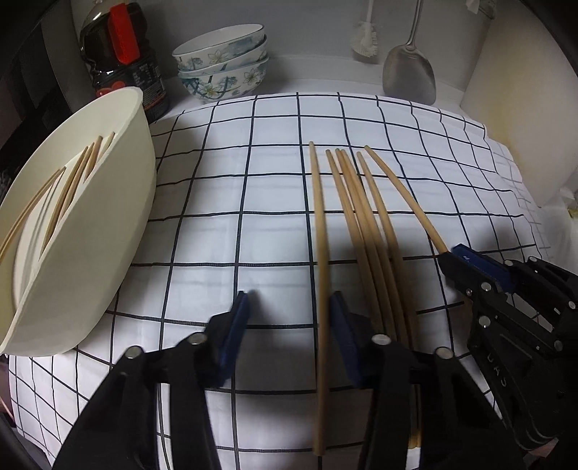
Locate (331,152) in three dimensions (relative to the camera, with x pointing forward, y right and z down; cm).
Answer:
(18.6, 3.8, -8.1)

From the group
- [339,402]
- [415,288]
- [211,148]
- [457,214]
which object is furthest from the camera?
[211,148]

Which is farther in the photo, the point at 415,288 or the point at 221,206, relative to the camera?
the point at 221,206

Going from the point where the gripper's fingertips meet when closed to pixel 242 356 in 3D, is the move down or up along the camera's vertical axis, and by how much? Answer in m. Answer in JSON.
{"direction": "down", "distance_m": 0.029}

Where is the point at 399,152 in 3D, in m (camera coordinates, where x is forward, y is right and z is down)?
(0.191, 0.111, -0.090)

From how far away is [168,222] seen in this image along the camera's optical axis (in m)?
0.151

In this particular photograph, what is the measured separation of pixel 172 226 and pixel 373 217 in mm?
148

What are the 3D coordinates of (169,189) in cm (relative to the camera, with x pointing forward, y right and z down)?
(16.7, -10.3, -4.5)

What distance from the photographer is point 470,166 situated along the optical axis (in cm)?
19.3

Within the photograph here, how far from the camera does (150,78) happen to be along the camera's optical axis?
0.188 meters

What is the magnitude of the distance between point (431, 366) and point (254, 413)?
9.2cm

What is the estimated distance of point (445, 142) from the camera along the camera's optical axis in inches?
7.88

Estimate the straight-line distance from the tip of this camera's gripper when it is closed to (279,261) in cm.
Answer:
2.4

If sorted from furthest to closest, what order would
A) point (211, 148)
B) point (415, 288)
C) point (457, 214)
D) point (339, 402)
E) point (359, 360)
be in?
point (211, 148) → point (457, 214) → point (415, 288) → point (339, 402) → point (359, 360)

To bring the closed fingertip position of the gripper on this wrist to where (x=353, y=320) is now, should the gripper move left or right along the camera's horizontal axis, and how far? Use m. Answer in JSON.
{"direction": "right", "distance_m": 0.028}

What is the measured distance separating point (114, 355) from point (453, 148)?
0.388 metres

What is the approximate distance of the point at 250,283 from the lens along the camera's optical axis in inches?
5.14

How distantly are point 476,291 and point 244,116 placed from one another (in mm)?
249

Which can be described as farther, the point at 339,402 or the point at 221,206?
the point at 221,206

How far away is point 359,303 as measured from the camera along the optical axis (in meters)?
0.124

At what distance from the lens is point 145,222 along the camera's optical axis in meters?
0.139

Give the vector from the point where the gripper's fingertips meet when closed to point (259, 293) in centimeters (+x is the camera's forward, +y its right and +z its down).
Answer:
(-0.3, -1.7, -0.4)

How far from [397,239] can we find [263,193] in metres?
0.104

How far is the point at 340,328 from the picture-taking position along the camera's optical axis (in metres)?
0.095

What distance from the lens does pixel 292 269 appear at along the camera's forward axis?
0.444 ft

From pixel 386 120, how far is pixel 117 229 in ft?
0.869

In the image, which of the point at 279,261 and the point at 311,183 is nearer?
the point at 279,261
